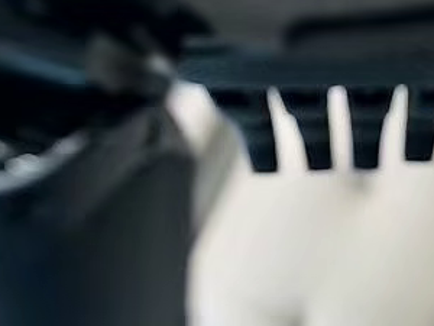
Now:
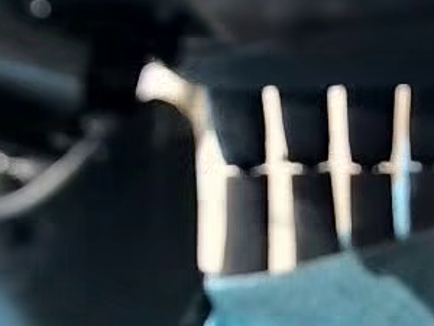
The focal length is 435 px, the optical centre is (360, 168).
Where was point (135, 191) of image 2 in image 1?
on the gripper
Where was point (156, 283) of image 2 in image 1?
on the gripper
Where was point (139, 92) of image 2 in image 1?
moved
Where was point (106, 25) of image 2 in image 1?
on the gripper
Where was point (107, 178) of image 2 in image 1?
on the gripper
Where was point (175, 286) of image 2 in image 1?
on the gripper
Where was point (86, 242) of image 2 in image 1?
on the gripper
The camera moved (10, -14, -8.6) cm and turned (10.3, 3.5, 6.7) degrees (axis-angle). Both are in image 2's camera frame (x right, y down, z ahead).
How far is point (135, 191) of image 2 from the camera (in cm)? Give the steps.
Same point in image 1: it moves with the camera, so can't triangulate
Estimated depth ≈ 7.6 cm
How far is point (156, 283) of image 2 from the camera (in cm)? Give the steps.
Same point in image 1: it moves with the camera, so can't triangulate
Estimated depth ≈ 8.6 cm
